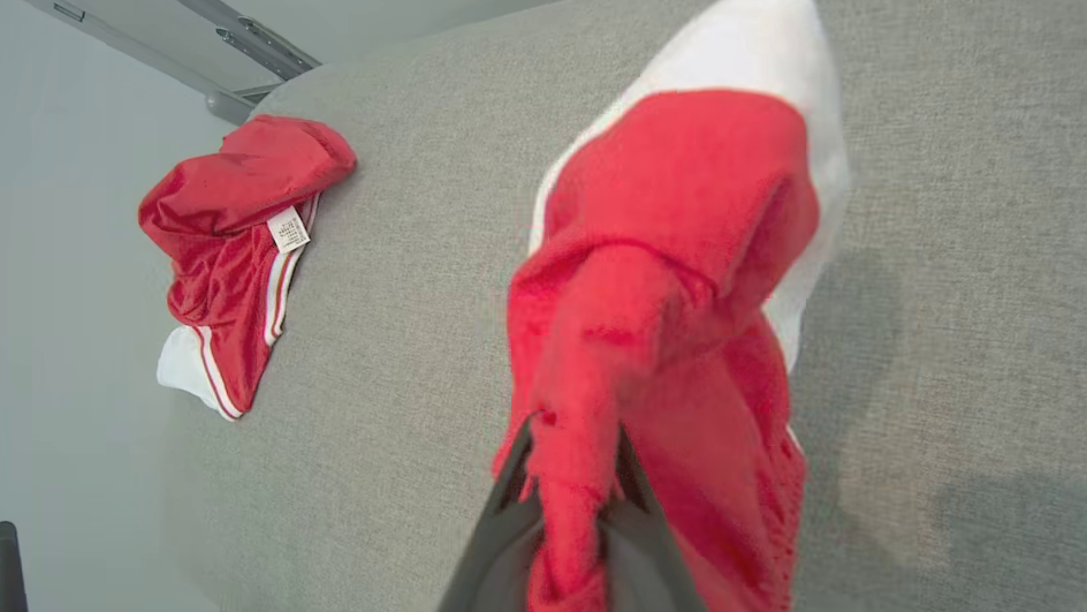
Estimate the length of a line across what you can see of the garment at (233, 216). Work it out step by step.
Physical size ≈ 26.7 cm
Edge pixels: (161, 384), (277, 116)
Size in pixels = √((277 − 161)² + (384 − 116)²) = 292 px
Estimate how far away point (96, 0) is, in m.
0.775
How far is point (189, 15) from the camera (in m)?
0.880
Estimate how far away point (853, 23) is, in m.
0.262
